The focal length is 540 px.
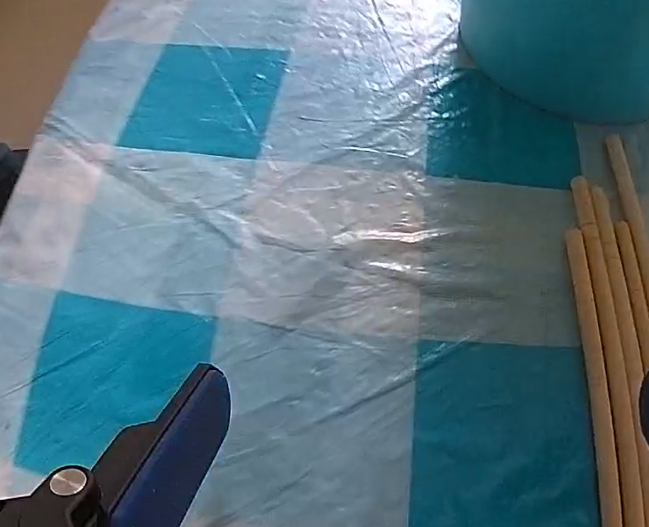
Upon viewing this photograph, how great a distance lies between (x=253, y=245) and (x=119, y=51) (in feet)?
0.388

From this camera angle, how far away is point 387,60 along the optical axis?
20.0 centimetres

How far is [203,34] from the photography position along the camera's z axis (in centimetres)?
21.2

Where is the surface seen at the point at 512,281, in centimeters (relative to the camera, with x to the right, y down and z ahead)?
(5.6, 0.6, 15.4)

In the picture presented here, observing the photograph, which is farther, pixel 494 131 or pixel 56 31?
pixel 56 31

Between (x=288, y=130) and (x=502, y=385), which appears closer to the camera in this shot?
(x=502, y=385)

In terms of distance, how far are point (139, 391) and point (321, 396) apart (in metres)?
0.051

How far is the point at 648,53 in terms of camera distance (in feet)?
0.472

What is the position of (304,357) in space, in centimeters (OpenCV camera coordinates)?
(-0.6, 2.6, 14.7)

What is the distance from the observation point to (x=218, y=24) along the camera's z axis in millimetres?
215

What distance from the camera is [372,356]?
0.477ft

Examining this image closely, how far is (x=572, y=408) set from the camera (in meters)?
0.133

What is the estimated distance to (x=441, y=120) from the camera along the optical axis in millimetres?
185

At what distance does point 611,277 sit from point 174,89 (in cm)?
17.1

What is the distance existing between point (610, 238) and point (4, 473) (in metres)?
0.201

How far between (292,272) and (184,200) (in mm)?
45

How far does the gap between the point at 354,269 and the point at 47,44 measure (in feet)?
3.341

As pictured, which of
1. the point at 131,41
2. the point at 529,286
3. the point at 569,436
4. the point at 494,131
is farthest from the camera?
the point at 131,41

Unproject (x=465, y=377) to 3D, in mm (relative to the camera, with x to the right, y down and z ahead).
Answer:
(37, 31, 141)

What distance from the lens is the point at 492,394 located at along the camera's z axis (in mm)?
138

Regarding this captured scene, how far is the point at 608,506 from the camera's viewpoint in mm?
116

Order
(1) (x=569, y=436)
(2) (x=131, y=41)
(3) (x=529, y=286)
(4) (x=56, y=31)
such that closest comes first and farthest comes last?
1. (1) (x=569, y=436)
2. (3) (x=529, y=286)
3. (2) (x=131, y=41)
4. (4) (x=56, y=31)

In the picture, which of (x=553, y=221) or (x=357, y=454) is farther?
(x=553, y=221)
